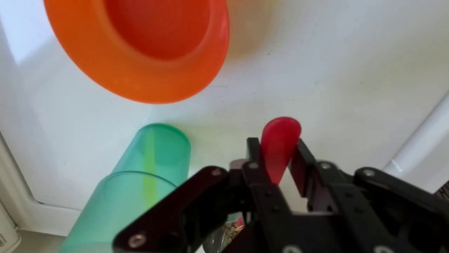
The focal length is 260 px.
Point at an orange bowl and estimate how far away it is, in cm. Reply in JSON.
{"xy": [145, 45], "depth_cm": 22.0}
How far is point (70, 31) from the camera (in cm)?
17.7
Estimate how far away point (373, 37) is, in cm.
20.4
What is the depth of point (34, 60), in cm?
23.8
